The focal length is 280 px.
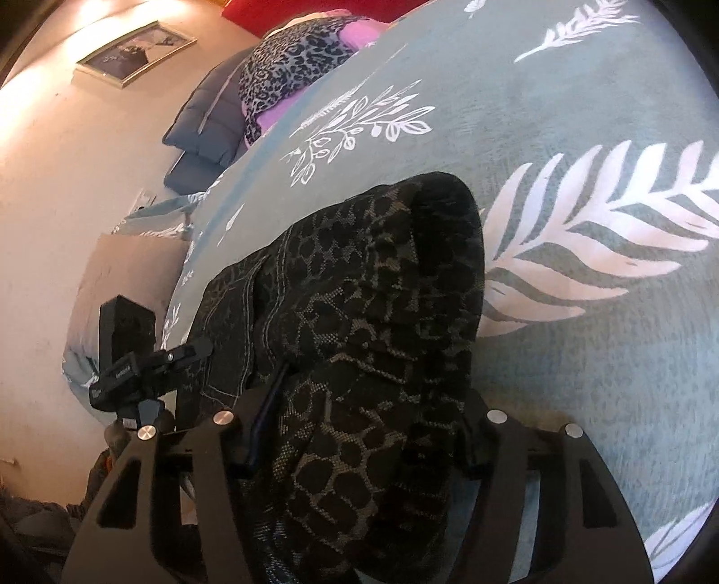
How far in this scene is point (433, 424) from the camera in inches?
2.92

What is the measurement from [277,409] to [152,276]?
0.864m

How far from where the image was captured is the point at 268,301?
14.1 cm

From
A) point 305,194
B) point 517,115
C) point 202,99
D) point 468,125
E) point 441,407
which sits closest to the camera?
point 441,407

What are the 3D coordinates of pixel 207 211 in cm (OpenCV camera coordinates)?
(-45.6, -25.7, 73.6)

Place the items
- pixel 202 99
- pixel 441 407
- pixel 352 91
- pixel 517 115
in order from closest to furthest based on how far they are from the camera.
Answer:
pixel 441 407 → pixel 517 115 → pixel 352 91 → pixel 202 99

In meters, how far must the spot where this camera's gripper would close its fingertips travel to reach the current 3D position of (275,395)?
0.047

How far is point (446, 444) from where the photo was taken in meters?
0.071

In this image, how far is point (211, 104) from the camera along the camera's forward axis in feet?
3.863

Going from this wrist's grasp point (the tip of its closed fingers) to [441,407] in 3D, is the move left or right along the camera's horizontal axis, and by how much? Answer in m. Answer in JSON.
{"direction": "right", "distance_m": 0.025}

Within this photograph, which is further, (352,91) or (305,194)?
(352,91)

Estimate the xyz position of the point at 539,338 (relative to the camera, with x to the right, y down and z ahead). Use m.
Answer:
(0.069, 0.016, 0.087)

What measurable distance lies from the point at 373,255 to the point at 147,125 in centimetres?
194.6

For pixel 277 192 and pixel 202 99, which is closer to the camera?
pixel 277 192

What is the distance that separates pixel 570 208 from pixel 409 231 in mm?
91

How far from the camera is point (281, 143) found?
0.531 meters

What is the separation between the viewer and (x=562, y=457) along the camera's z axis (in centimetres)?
5.1

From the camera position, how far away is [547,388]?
7.5 cm

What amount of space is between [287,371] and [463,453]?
0.233 feet

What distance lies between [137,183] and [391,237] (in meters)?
1.600

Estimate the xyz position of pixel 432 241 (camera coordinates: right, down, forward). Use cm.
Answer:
(2.5, -1.8, 8.8)

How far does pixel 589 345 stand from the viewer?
0.229ft

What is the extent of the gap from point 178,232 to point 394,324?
3.369 feet

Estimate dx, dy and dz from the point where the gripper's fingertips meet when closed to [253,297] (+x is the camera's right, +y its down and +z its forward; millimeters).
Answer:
(-61, -35, 25)

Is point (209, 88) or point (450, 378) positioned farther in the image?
point (209, 88)

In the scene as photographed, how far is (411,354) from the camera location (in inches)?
3.02

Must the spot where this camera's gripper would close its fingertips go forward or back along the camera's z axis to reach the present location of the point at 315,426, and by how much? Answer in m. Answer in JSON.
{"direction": "back", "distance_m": 0.054}
